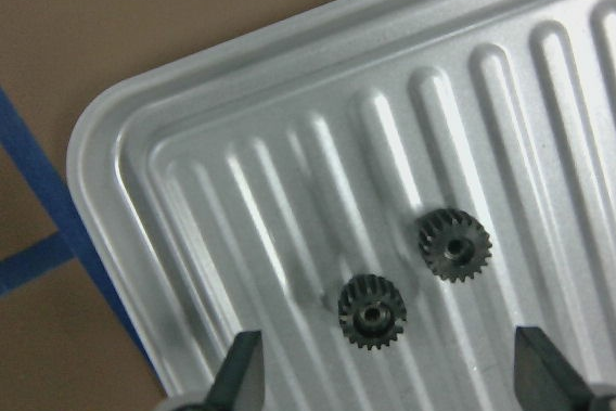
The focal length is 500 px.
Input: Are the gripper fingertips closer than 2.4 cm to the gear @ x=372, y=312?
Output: yes
